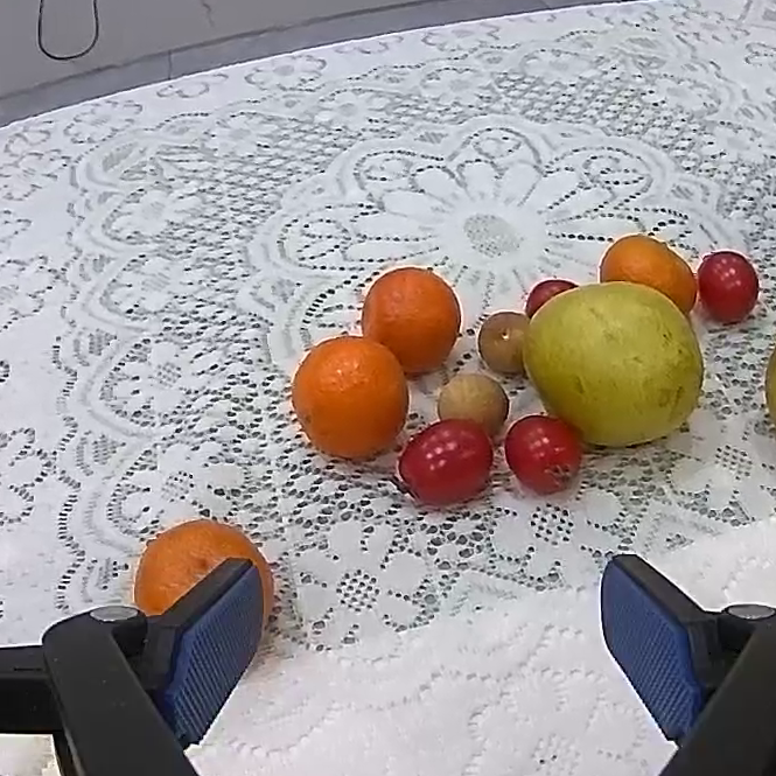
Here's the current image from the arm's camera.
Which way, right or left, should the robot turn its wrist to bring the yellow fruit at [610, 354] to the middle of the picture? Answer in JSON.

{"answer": "right"}

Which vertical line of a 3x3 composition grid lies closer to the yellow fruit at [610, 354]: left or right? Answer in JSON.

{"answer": "right"}

